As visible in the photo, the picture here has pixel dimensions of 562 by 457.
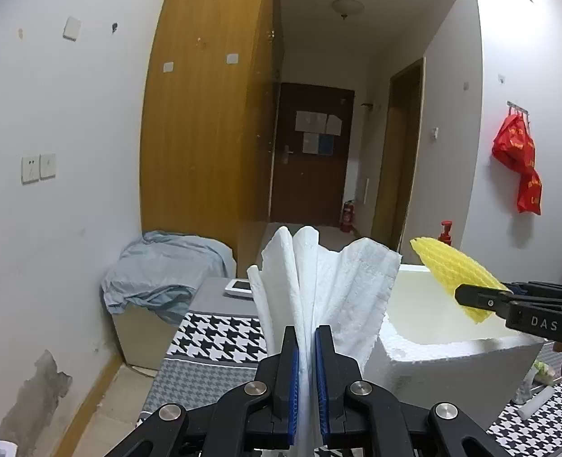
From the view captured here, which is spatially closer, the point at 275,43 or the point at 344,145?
the point at 275,43

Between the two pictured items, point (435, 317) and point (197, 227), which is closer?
point (435, 317)

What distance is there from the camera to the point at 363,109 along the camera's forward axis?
11.912 feet

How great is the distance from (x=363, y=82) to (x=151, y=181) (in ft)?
11.133

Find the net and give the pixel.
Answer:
(453, 269)

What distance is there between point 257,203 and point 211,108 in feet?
3.962

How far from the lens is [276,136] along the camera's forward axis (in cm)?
382.6

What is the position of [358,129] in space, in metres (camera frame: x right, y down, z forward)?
(1.085, -1.456, 3.743)

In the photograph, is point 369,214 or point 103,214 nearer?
point 103,214

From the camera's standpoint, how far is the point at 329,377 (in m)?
0.078

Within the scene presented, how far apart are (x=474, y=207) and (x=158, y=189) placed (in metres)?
1.791

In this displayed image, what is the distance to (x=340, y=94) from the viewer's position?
3.623 m

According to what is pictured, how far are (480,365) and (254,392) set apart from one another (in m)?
0.189

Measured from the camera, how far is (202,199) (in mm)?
1461

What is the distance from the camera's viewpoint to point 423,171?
191.3 cm

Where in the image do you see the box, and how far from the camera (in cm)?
(440, 354), 15.5 cm

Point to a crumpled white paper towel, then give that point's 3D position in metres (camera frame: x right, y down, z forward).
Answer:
(327, 282), at (0.024, 0.028, 0.140)

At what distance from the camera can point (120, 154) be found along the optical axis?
1.198 m

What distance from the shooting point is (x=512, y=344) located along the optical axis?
15.4 centimetres

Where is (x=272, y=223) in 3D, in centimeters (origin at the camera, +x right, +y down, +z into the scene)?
(-11.6, -6.5, 398.8)
